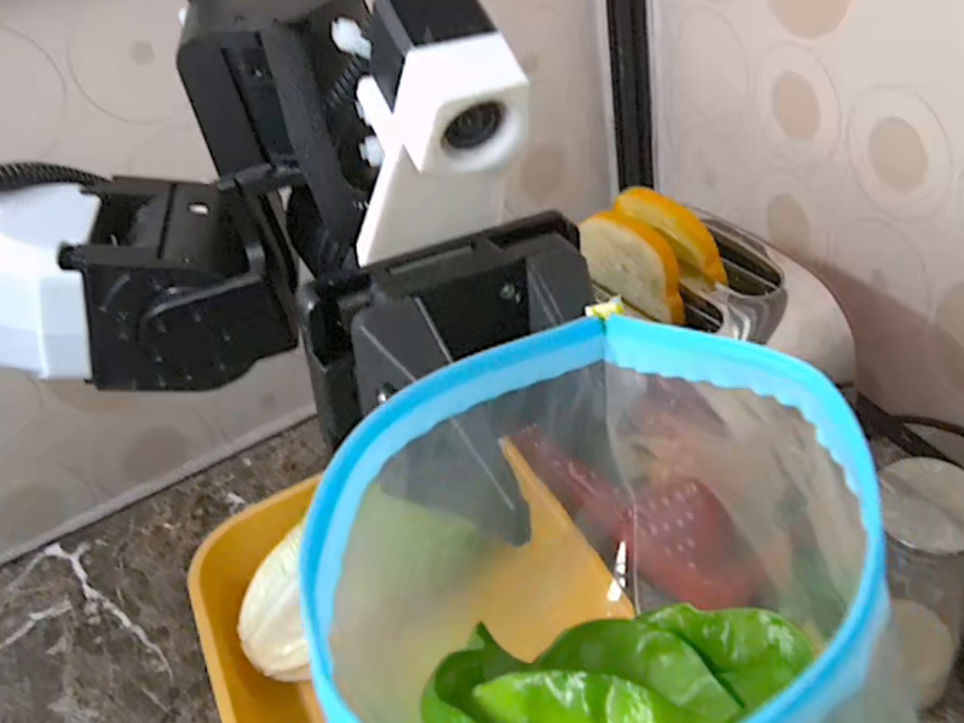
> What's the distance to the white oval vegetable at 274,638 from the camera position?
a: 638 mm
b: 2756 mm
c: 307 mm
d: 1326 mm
a: 638 mm
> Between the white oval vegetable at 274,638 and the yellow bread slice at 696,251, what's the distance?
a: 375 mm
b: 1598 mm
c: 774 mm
a: 375 mm
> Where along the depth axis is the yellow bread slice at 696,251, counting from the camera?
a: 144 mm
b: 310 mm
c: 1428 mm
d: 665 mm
d: 665 mm
